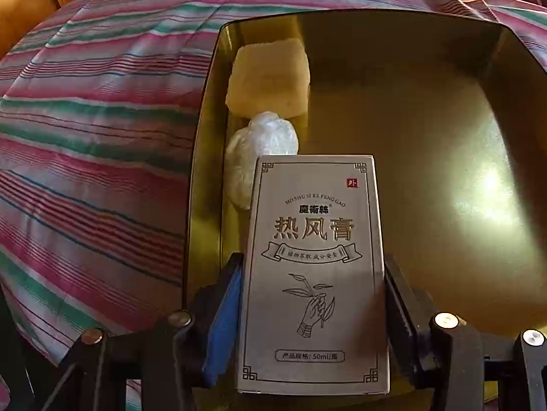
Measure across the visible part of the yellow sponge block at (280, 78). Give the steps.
Real size ≈ 5.9 cm
Endpoints: (229, 78), (309, 78)
Size in the image = 309 − 229 = 80 px
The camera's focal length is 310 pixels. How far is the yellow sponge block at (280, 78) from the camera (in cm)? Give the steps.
Depth = focal length × real size ÷ size in the image = 310 × 5.9 ÷ 80 = 22.9 cm
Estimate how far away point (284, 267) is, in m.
0.11
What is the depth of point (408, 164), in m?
0.21
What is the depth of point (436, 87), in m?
0.25
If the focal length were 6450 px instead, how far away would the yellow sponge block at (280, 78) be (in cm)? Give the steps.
Depth = focal length × real size ÷ size in the image = 6450 × 5.9 ÷ 80 = 475.7 cm
